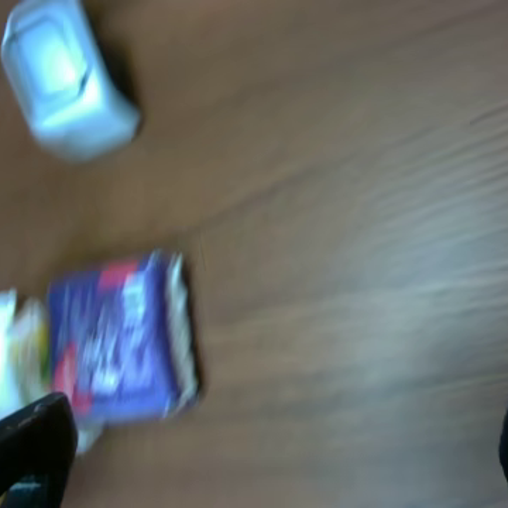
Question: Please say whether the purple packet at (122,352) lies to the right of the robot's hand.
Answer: nope

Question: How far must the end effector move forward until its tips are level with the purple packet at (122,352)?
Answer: ~24.3 centimeters

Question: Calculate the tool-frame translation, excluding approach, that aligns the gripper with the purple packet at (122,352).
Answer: left by 13.9 centimeters, then down by 16.6 centimeters

